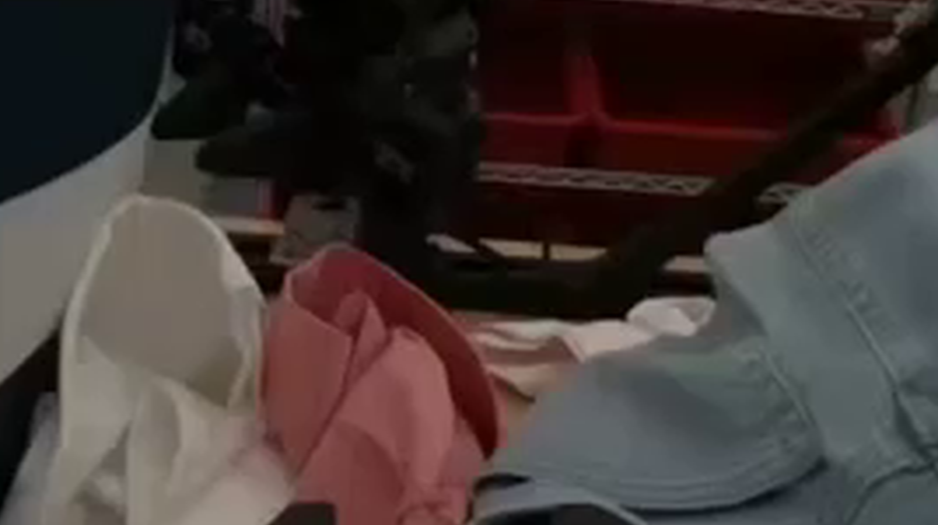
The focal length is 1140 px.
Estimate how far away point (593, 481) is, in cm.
40.0
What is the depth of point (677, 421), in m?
0.423
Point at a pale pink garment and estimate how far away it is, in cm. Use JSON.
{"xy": [383, 418], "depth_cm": 40.0}
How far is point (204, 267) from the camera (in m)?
0.437
